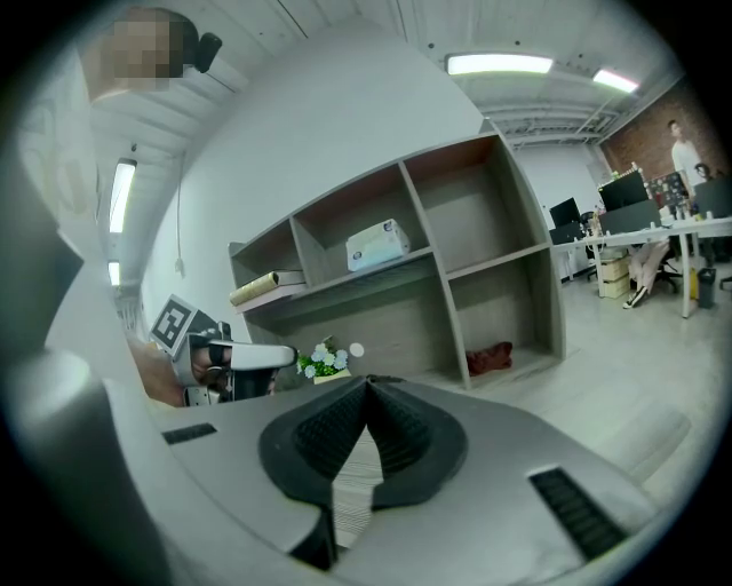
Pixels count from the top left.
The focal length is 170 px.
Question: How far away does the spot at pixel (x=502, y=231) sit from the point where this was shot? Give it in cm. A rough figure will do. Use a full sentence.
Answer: The spot at pixel (x=502, y=231) is at a depth of 39 cm.

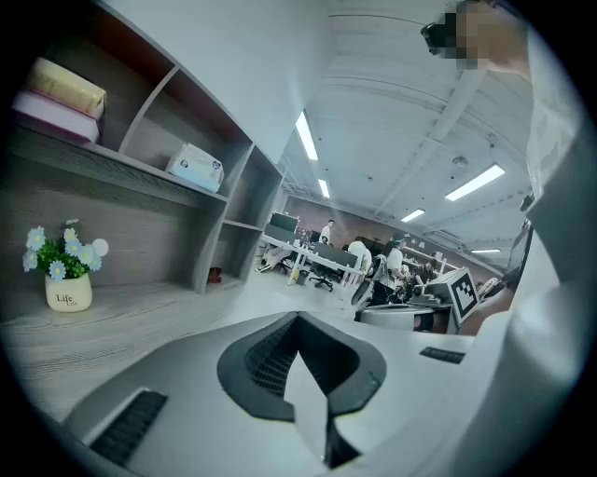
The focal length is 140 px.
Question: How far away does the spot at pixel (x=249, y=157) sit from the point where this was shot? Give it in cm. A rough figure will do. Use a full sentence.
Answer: The spot at pixel (x=249, y=157) is at a depth of 53 cm.

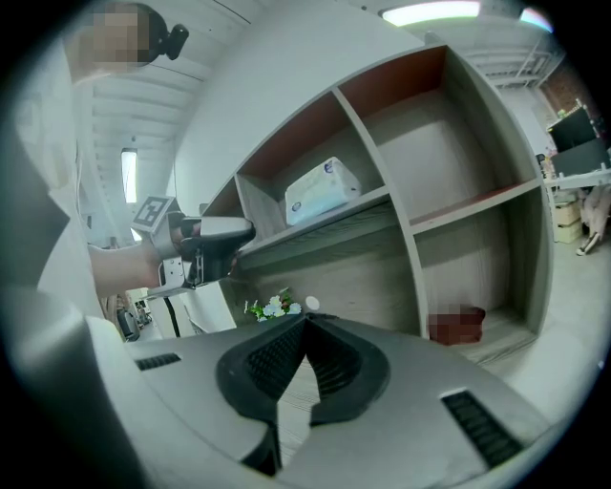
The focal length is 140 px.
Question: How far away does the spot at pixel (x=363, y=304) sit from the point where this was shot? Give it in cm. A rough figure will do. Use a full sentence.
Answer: The spot at pixel (x=363, y=304) is at a depth of 36 cm.

